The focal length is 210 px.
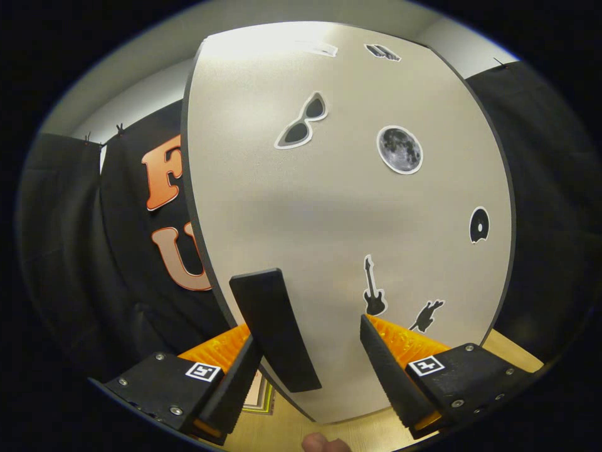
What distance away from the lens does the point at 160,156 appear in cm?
65.0

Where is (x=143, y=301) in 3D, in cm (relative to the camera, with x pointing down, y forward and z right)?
(37.1, 65.0, -70.5)

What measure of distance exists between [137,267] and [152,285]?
11.5 cm

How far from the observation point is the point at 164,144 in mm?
647

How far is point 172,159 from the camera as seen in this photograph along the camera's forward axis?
645 millimetres

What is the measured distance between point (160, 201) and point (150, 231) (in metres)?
0.15

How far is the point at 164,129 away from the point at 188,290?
2.567 ft

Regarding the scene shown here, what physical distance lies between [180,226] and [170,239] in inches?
3.08

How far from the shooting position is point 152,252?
674 mm

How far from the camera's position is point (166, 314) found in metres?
0.68

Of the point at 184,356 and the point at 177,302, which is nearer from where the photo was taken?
the point at 184,356

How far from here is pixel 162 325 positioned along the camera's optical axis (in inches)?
26.12

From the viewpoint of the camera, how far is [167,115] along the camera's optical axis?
0.64 meters

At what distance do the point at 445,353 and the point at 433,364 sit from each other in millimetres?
11

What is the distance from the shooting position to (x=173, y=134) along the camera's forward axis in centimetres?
64.2

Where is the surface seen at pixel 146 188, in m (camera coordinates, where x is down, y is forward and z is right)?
(-0.185, 0.661, -0.641)

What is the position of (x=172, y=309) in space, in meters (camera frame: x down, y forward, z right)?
(0.401, 0.683, -0.559)

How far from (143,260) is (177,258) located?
0.668 feet

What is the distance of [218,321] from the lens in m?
0.68
